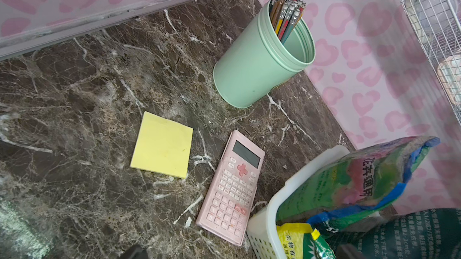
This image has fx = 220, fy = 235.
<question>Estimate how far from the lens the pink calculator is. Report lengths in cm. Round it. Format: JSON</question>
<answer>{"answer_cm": 35}</answer>
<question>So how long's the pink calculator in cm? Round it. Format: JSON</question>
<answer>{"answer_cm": 16}</answer>
